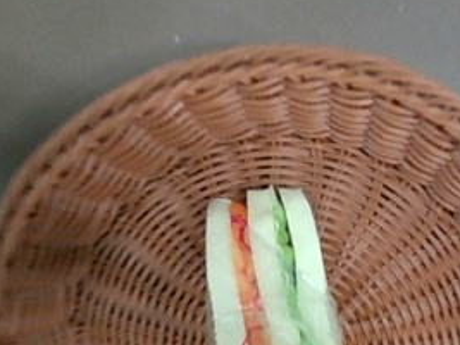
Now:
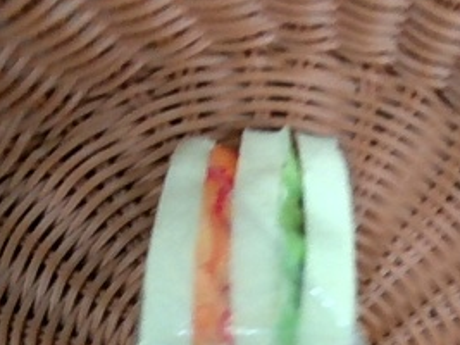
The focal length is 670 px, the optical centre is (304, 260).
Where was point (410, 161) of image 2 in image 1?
[348, 194]
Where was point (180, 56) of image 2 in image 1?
[201, 149]
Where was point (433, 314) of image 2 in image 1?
[374, 286]
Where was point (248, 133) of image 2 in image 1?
[250, 192]
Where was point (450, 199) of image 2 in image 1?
[375, 214]
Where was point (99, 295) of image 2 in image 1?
[169, 300]
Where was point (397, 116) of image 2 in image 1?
[336, 168]
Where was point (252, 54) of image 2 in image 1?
[244, 142]
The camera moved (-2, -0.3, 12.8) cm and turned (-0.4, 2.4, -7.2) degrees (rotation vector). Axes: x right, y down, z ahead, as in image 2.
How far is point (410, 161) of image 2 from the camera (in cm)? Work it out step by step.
Match in image 1: (348, 194)
Lens distortion: small
Without the rotation = (348, 194) rotated by (0.4, -2.4, 7.2) degrees = (328, 194)
Shift in x = 328 - 410 = -82 px
Pixels from centre = 328 - 304 = 24 px
Depth = (focal length · move right - pixels from centre · move ahead) / shift = (670 · (-2) - 24 · 12.8) / (-82) = (-1340 - 307.2) / (-82) = -1647.2 / (-82) = 20.1 cm
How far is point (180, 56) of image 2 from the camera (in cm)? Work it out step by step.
Match in image 1: (201, 149)
Lens distortion: small
Without the rotation = (201, 149) rotated by (0.4, -2.4, 7.2) degrees = (187, 130)
Shift in y = 130 - 56 = 74 px
Pixels from centre = 130 - 260 = -130 px
Depth = (focal length · move down - pixels from centre · move ahead) / shift = (670 · (-0.3) - (-130) · 12.8) / 74 = (-201 - (-1664)) / 74 = 1463 / 74 = 19.8 cm
